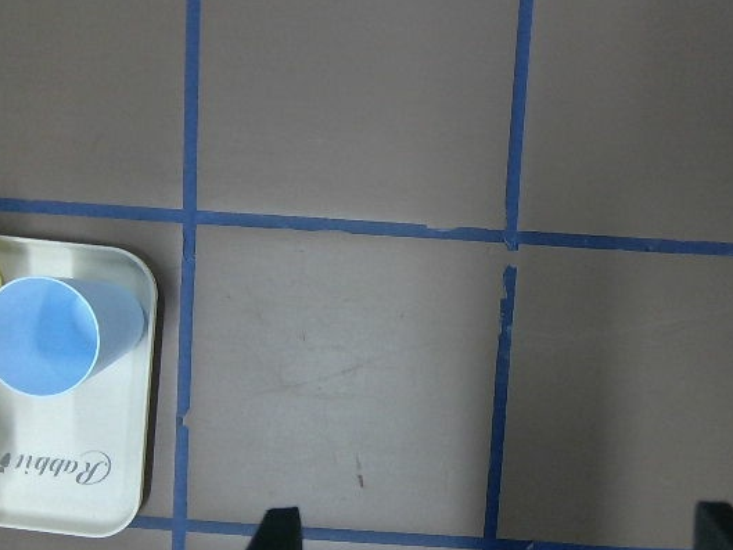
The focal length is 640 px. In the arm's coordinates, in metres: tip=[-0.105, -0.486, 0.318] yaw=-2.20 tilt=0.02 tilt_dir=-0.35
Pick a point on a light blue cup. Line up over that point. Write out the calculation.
Light blue cup: at (51, 337)
Spot straight below the gripper: (463, 326)
Gap right in the image ≈ -0.296 m
Gap up in the image ≈ 0.000 m
Image right, in the arm's axes = (cos(yaw), sin(yaw)) = (cos(-2.20), sin(-2.20)) = (-0.589, -0.808)
Image up, in the arm's axes = (-sin(yaw), cos(yaw)) = (0.808, -0.589)
Move = gap right × image right + gap up × image up = -0.296 × (-0.589, -0.808) + 0.000 × (0.808, -0.589) = (0.174, 0.239) m
Target = tip + move = (-0.105, -0.486) + (0.174, 0.239) = (0.069, -0.247) m
Length of the move = √(0.174² + 0.239²) = 0.296 m
Lined up before the move (within 0.02 m)? 0.296 ≥ 0.02, so no
